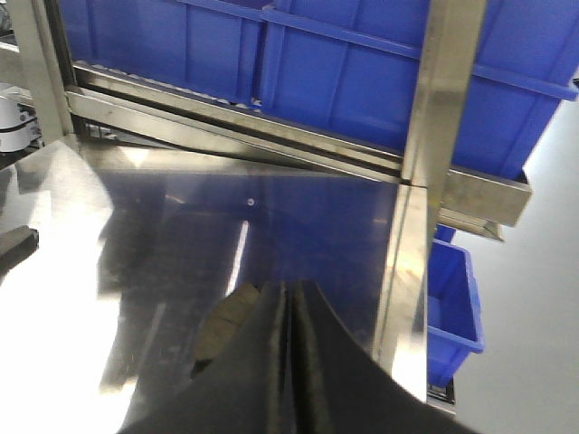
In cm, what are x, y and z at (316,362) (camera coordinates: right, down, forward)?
(0.5, 2.8, 7.9)

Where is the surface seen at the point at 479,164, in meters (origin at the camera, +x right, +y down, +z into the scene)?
(0.306, -0.061, 0.727)

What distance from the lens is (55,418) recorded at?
1.106ft

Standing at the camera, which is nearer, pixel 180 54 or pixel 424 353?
pixel 424 353

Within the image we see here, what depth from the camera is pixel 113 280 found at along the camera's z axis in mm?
465

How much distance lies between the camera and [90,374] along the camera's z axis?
1.215 ft

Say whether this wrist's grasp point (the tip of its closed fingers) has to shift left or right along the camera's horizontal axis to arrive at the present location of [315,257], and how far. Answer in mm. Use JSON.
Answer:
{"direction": "right", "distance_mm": 30}

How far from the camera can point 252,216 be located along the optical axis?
1.907 ft

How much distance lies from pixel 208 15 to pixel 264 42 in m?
0.10

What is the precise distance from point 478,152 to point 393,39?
225 mm

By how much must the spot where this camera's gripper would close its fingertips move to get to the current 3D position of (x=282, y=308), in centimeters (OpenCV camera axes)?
(-0.2, -0.6, -2.1)

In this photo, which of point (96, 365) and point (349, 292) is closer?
point (96, 365)

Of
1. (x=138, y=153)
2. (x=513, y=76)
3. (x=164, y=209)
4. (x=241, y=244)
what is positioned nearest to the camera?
(x=241, y=244)

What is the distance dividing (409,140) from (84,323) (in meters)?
0.47

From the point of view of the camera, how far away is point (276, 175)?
26.81 inches

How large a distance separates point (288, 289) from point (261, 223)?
1.468 feet

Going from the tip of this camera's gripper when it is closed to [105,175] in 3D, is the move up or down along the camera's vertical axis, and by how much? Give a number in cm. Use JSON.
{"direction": "up", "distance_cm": 6.8}

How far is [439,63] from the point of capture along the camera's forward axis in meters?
0.57

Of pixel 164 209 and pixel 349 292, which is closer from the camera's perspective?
pixel 349 292

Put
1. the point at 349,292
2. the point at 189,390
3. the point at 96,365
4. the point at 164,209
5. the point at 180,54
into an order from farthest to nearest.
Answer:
the point at 180,54, the point at 164,209, the point at 349,292, the point at 96,365, the point at 189,390

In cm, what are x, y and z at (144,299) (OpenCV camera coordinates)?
(-14.4, 9.7, 44.5)

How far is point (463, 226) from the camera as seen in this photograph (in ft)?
2.50

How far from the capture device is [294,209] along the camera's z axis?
0.60 m

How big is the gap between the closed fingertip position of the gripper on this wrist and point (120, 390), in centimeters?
30.0

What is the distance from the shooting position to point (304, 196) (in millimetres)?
633

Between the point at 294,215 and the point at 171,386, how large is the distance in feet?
0.91

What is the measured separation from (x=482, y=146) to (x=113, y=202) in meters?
0.56
